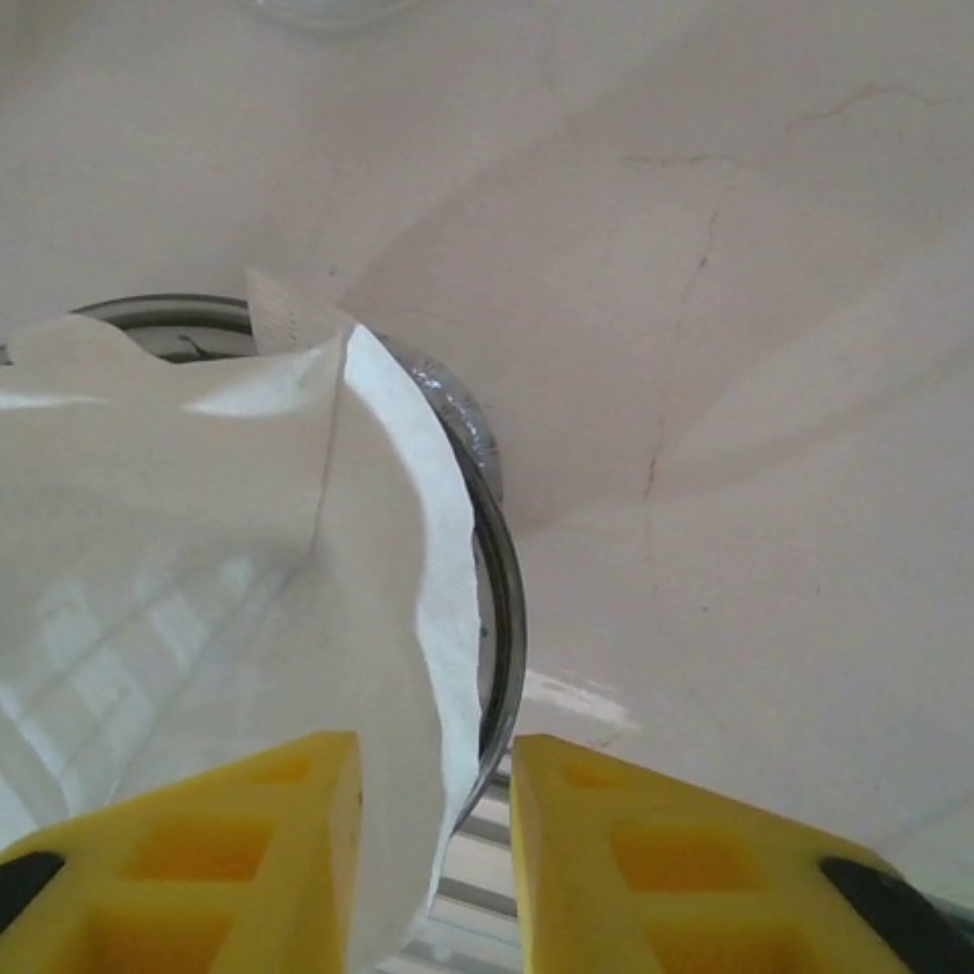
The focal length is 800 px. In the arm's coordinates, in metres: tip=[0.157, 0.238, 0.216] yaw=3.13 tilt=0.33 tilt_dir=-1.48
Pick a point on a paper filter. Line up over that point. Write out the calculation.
Paper filter: at (149, 550)
Spot straight below the gripper: (442, 691)
Error right in the picture: about -0.048 m
Error up in the picture: about 0.018 m
Picture right, in the arm's axes = (cos(yaw), sin(yaw)) = (cos(3.13), sin(3.13)) = (-1.000, 0.012)
Picture up, in the arm's axes = (-sin(yaw), cos(yaw)) = (-0.012, -1.000)
Move = error right * picture right + error up * picture up = -0.048 * (-1.000, 0.012) + 0.018 * (-0.012, -1.000) = (0.048, -0.019) m
Target = tip + move = (0.157, 0.238) + (0.048, -0.019) = (0.205, 0.219) m
Length of the move = sqrt(0.048^2 + (-0.019)^2) = 0.052 m
Lined up already (within 0.02 m)? 0.052 >= 0.02, so no
